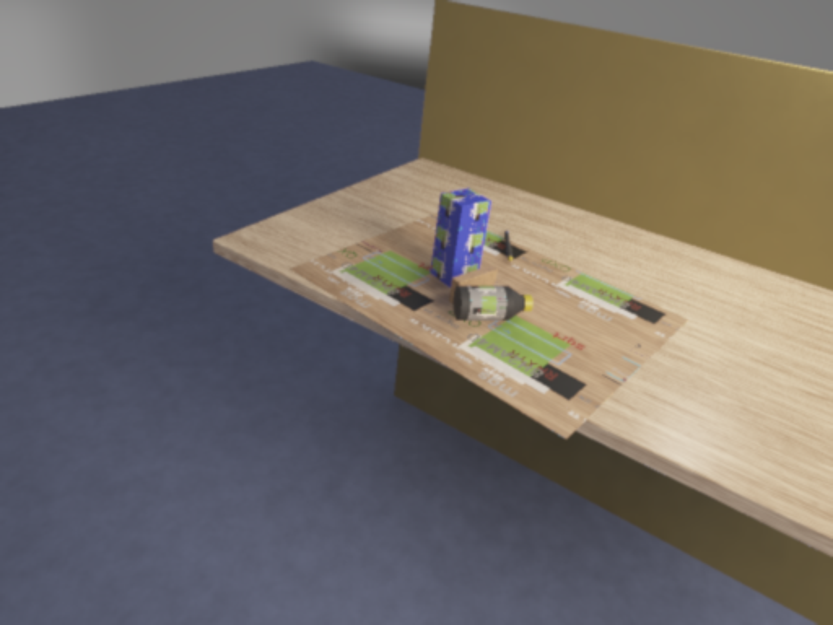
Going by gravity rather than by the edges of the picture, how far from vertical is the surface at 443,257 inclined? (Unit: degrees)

0°

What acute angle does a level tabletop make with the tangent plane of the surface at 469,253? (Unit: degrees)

90°

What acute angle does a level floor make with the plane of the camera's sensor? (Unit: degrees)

57°

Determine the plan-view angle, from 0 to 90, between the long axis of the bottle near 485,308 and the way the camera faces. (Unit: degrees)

78°

